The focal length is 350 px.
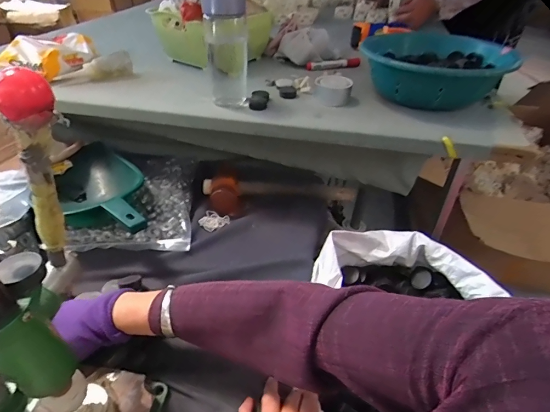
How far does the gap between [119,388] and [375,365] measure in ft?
0.972

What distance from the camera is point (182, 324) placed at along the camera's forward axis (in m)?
0.382

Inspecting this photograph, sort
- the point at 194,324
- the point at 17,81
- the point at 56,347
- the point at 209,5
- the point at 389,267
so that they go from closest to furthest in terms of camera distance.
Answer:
the point at 17,81 < the point at 56,347 < the point at 194,324 < the point at 209,5 < the point at 389,267

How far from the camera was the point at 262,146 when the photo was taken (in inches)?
26.75

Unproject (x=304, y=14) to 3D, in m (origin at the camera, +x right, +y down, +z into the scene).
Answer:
(0.102, -0.662, 1.241)

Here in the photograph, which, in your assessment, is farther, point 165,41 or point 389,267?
point 165,41

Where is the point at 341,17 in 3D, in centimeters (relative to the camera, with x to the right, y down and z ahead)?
(25.5, -72.1, 137.8)

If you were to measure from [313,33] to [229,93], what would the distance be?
0.981 ft

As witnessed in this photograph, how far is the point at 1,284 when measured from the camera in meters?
0.246

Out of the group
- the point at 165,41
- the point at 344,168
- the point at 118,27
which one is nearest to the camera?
the point at 344,168

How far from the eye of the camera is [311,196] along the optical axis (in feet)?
2.338

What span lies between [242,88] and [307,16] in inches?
29.89

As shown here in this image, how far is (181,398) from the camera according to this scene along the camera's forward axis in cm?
41.7

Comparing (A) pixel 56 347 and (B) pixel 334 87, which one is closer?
(A) pixel 56 347

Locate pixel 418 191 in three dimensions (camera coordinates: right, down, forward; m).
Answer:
(0.398, -0.040, 0.994)

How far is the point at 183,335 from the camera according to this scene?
38.5 centimetres

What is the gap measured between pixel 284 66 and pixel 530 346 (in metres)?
0.757

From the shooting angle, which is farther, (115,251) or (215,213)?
(215,213)

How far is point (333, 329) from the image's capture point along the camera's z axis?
30.1cm

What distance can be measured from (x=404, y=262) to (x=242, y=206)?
1.001ft

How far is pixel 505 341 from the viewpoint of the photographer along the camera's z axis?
7.95 inches

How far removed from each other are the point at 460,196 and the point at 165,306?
85.9cm

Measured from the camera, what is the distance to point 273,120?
594 millimetres
